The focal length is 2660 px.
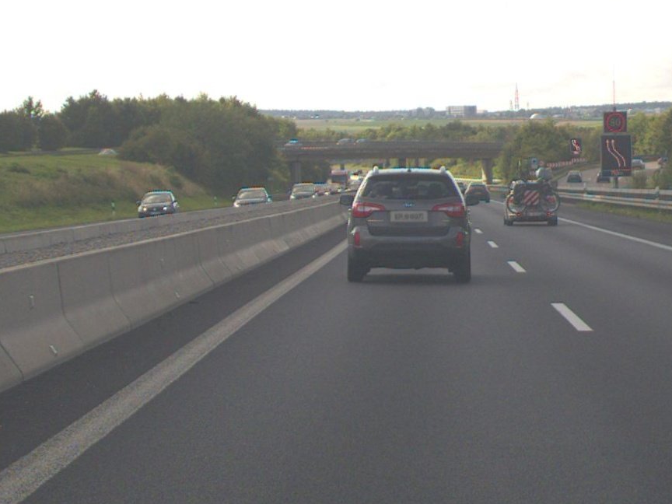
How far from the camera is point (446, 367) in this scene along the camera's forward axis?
21461 mm

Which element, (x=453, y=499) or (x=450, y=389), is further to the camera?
(x=450, y=389)

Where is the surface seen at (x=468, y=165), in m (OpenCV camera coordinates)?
(1.91, -1.24, 38.41)

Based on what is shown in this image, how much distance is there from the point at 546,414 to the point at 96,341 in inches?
247

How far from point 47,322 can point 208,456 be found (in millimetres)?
6822

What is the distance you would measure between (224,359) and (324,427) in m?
6.09

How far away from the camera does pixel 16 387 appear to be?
1844cm

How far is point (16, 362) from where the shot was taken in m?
19.0

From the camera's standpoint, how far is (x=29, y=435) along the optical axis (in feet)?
51.4

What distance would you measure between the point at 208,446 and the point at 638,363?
7.28 meters

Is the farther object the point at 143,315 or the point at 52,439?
the point at 143,315

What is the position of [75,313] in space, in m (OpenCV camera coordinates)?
(-2.16, 0.51, 22.30)

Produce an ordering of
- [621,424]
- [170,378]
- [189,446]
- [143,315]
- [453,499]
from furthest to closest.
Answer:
[143,315], [170,378], [621,424], [189,446], [453,499]

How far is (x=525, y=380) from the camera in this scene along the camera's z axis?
65.5ft

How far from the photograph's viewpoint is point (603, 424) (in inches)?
655

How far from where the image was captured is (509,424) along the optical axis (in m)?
16.5

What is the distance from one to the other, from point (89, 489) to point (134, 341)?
11.3 m

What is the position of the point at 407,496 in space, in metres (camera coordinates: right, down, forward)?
(0.34, 1.17, 12.83)

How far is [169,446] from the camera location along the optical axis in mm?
15218

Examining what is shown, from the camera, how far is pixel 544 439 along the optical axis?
1547 centimetres

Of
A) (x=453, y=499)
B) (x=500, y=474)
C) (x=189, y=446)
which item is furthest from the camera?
(x=189, y=446)

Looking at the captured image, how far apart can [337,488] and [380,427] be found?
309 cm

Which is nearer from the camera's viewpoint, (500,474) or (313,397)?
(500,474)
